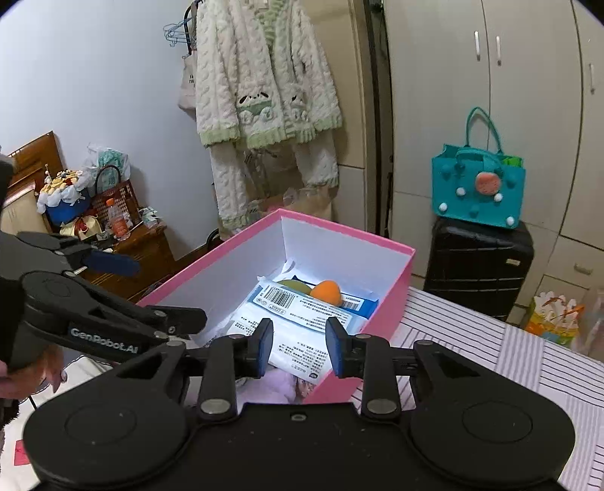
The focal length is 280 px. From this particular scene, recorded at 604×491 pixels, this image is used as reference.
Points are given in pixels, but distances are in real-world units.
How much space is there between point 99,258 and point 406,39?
105.9 centimetres

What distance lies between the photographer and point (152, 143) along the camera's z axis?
1206 mm

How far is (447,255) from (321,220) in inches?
25.37

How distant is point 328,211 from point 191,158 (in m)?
0.819

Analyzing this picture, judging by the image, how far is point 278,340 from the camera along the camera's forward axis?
28.3 centimetres

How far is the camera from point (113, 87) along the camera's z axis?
0.923m

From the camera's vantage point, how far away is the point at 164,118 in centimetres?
119.7

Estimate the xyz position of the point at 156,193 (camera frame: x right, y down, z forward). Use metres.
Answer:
(-0.751, -0.372, 1.332)

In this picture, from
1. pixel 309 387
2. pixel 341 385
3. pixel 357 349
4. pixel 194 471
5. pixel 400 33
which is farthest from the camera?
pixel 400 33

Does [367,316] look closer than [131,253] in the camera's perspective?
Yes

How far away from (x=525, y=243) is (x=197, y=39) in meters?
1.258

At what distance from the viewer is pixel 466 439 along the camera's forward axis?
39 mm

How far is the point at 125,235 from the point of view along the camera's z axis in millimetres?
980

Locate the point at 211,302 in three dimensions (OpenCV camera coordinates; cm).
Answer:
(-11.4, 5.2, 35.8)

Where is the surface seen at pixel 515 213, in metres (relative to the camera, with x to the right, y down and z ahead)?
(0.668, -0.150, 0.661)

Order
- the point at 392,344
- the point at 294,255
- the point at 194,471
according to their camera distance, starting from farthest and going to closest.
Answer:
the point at 294,255 > the point at 392,344 > the point at 194,471

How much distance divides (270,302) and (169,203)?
1.336 meters

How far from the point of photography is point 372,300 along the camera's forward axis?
371mm

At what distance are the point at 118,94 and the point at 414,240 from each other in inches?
60.67

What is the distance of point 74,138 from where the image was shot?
2.912 ft

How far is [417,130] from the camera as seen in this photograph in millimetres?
865

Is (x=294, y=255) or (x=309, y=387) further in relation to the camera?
(x=294, y=255)
